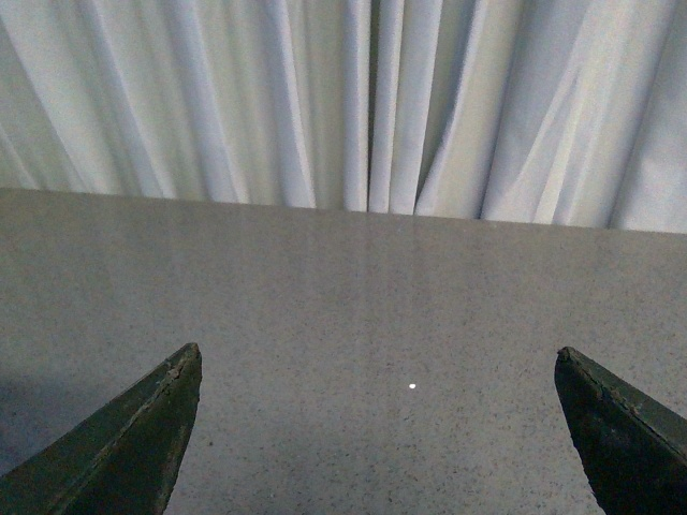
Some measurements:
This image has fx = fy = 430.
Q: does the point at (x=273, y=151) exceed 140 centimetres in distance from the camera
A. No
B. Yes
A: A. No
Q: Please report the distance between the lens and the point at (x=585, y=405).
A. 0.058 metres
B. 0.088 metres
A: B. 0.088 metres
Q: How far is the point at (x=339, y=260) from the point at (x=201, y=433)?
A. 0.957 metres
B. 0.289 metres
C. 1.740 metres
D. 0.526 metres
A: B. 0.289 metres
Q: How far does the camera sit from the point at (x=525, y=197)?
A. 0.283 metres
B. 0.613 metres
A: B. 0.613 metres
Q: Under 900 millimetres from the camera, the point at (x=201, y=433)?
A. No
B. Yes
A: B. Yes
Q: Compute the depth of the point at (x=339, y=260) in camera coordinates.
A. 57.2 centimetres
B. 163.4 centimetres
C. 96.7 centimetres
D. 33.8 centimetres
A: A. 57.2 centimetres
